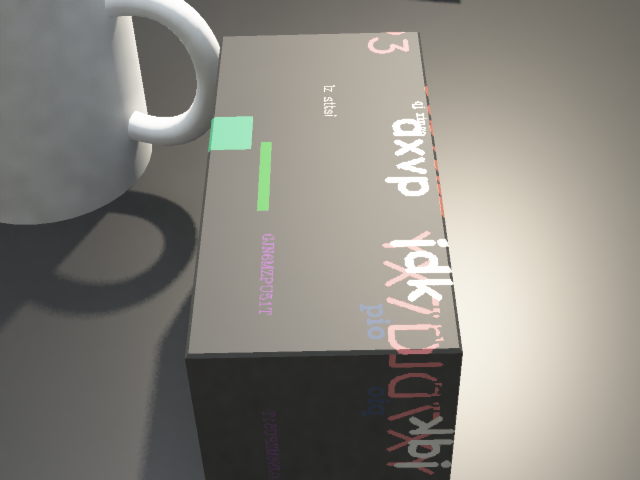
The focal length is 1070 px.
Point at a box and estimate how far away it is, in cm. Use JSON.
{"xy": [323, 267], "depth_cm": 25.3}
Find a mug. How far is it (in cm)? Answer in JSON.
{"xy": [86, 102], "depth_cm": 35.2}
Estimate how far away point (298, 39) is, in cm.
32.5
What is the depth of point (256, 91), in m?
0.306
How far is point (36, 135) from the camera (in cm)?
35.0
